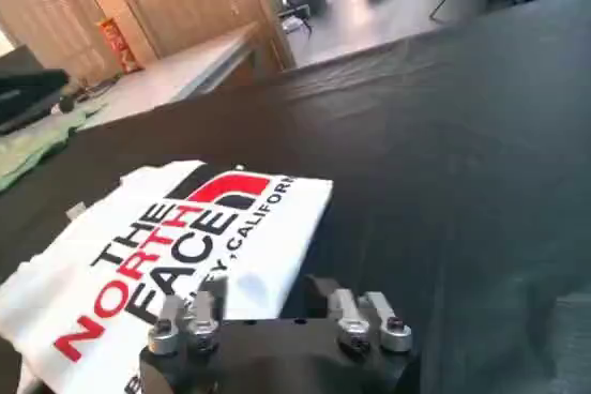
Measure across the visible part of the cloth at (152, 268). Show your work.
Actual span: about 27.5 cm
Endpoints: (8, 339), (330, 183)
Span in the image = sqrt((330 - 8)^2 + (339 - 183)^2) = 358 px
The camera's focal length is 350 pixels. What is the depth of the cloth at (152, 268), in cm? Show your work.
Depth = focal length * actual span / span in the image = 350 * 27.5 / 358 = 26.9 cm
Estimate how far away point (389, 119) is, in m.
0.347
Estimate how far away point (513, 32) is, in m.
0.373
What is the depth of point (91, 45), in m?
1.690
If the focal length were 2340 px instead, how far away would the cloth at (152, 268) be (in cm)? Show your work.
Depth = focal length * actual span / span in the image = 2340 * 27.5 / 358 = 179.7 cm
